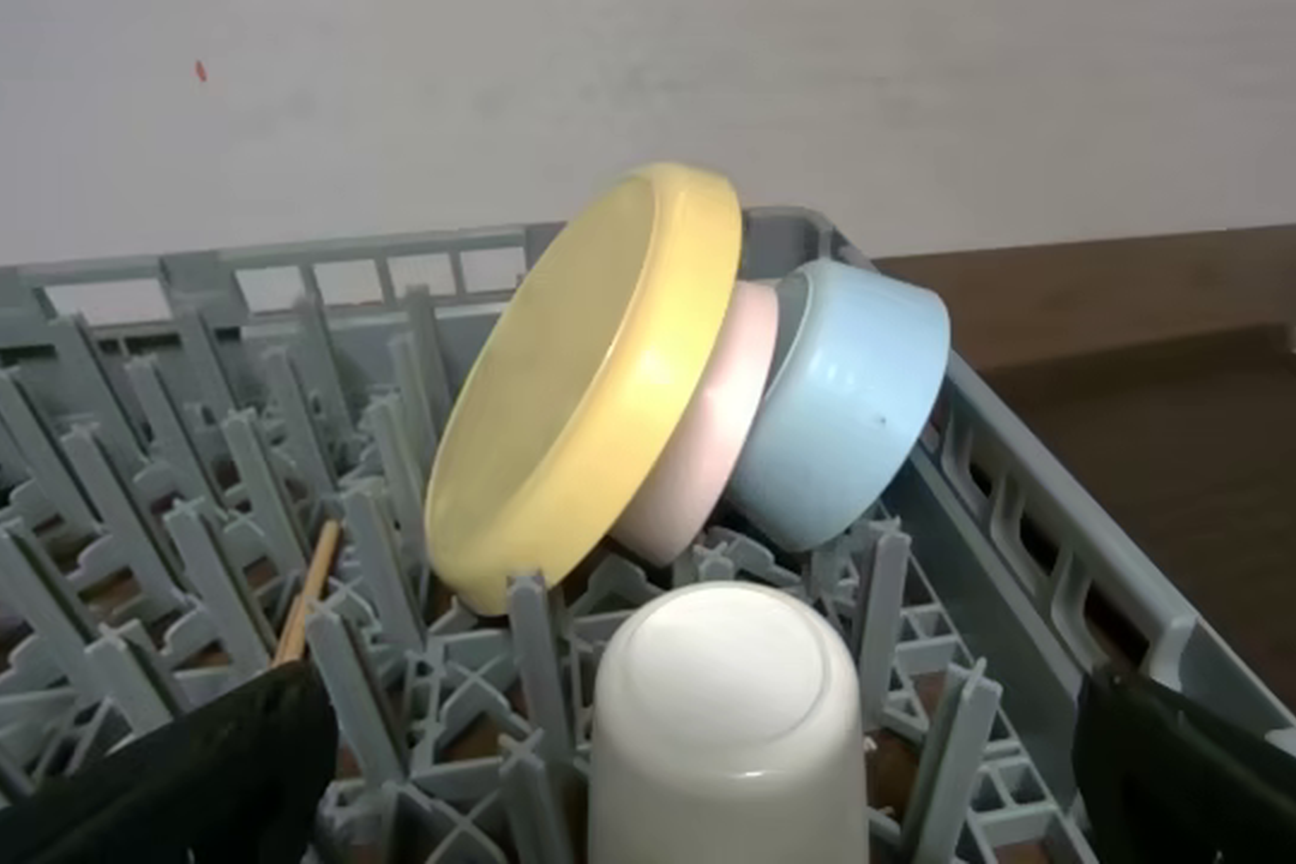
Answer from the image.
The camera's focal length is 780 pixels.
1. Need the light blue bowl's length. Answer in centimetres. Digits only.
10.3
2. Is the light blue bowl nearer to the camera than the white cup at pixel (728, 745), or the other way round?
white cup
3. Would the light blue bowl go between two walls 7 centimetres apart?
yes
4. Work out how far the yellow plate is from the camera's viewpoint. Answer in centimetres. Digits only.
22.8
